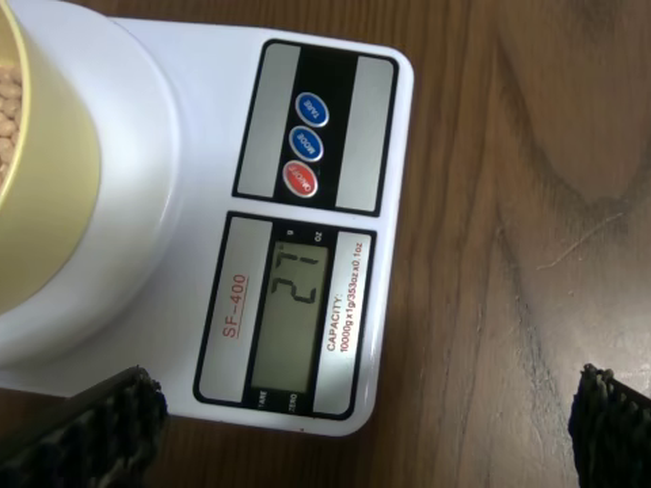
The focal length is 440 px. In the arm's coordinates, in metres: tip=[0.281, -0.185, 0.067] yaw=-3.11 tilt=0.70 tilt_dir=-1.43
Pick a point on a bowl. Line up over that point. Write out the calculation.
Bowl: at (19, 250)
Where the gripper would land: (386, 380)
Gap right in the image ≈ -0.092 m
Gap up in the image ≈ 0.035 m
Image right, in the arm's axes = (cos(yaw), sin(yaw)) = (cos(-3.11), sin(-3.11)) = (-1.000, -0.032)
Image up, in the arm's axes = (-sin(yaw), cos(yaw)) = (0.032, -1.000)
Move = gap right × image right + gap up × image up = -0.092 × (-1.000, -0.032) + 0.035 × (0.032, -1.000) = (0.093, -0.032) m
Target = tip + move = (0.281, -0.185) + (0.093, -0.032) = (0.374, -0.217) m
Length of the move = √(0.093² + (-0.032)²) = 0.098 m
Lined up before the move (within 0.02 m)? 0.098 ≥ 0.02, so no
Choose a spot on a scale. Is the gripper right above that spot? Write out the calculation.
Scale: at (219, 289)
Where the gripper would land: (386, 380)
Gap right in the image ≈ -0.058 m
Gap up in the image ≈ 0.032 m
Image right, in the arm's axes = (cos(yaw), sin(yaw)) = (cos(-3.11), sin(-3.11)) = (-1.000, -0.032)
Image up, in the arm's axes = (-sin(yaw), cos(yaw)) = (0.032, -1.000)
Move = gap right × image right + gap up × image up = -0.058 × (-1.000, -0.032) + 0.032 × (0.032, -1.000) = (0.059, -0.030) m
Target = tip + move = (0.281, -0.185) + (0.059, -0.030) = (0.340, -0.215) m
Length of the move = √(0.059² + (-0.030)²) = 0.066 m
Lined up (within 0.02 m)? 0.066 ≥ 0.02, so no
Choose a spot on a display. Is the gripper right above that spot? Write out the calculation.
Display: at (296, 277)
Where the gripper would land: (386, 380)
Gap right in the image ≈ -0.032 m
Gap up in the image ≈ 0.037 m
Image right, in the arm's axes = (cos(yaw), sin(yaw)) = (cos(-3.11), sin(-3.11)) = (-1.000, -0.032)
Image up, in the arm's axes = (-sin(yaw), cos(yaw)) = (0.032, -1.000)
Move = gap right × image right + gap up × image up = -0.032 × (-1.000, -0.032) + 0.037 × (0.032, -1.000) = (0.033, -0.036) m
Target = tip + move = (0.281, -0.185) + (0.033, -0.036) = (0.314, -0.221) m
Length of the move = √(0.033² + (-0.036)²) = 0.049 m
Lined up (within 0.02 m)? 0.049 ≥ 0.02, so no
